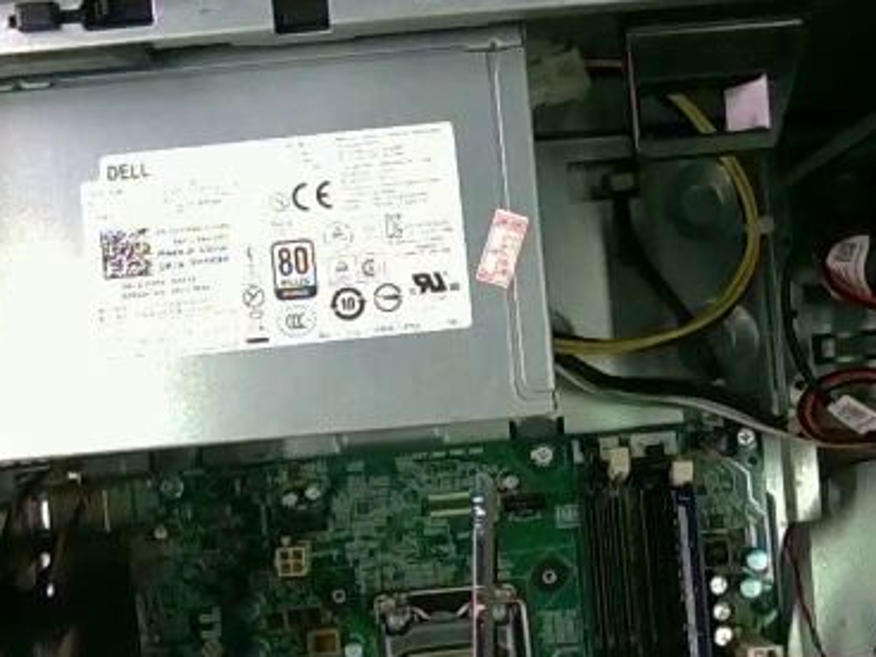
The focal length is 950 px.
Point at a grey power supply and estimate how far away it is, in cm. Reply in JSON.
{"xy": [217, 248], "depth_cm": 19.3}
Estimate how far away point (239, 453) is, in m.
0.340
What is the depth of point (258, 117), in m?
0.192
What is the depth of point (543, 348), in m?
0.193
